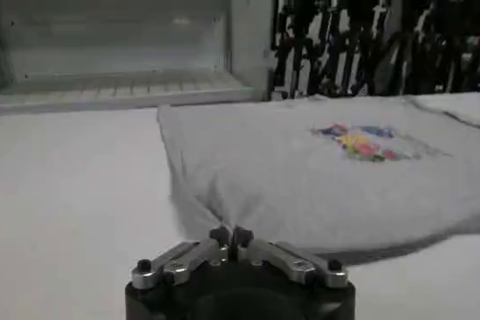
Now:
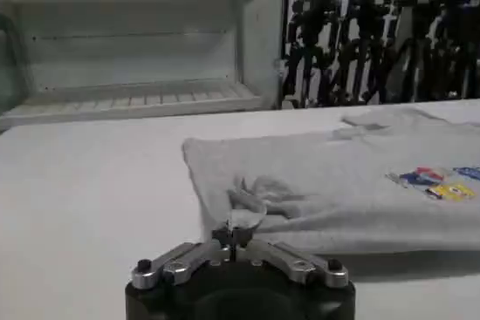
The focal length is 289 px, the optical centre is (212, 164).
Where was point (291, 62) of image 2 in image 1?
[280, 53]
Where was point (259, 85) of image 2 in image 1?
[248, 75]
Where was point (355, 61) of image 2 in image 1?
[345, 53]
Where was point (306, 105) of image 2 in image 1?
[296, 97]
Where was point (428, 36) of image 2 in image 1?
[416, 29]
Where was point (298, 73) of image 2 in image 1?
[288, 65]
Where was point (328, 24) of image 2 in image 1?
[319, 15]
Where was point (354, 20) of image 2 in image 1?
[345, 11]
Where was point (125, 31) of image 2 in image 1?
[110, 18]
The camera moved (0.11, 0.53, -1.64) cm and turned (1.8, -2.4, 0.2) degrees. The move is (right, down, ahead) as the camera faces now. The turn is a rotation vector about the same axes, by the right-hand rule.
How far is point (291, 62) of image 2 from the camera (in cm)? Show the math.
In image 1: (280, 53)
Lens distortion: small
Corrected for the turn = (280, 53) rotated by (-1.8, 2.4, -0.2) degrees = (292, 62)
Parallax in x = 292 - 291 = 1 px, too small to triangulate
Depth by eye ≈ 126.2 cm
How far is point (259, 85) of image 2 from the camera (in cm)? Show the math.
In image 1: (248, 75)
Lens distortion: small
Corrected for the turn = (248, 75) rotated by (-1.8, 2.4, -0.2) degrees = (260, 84)
Parallax in x = 260 - 259 = 1 px, too small to triangulate
Depth by eye ≈ 111.0 cm
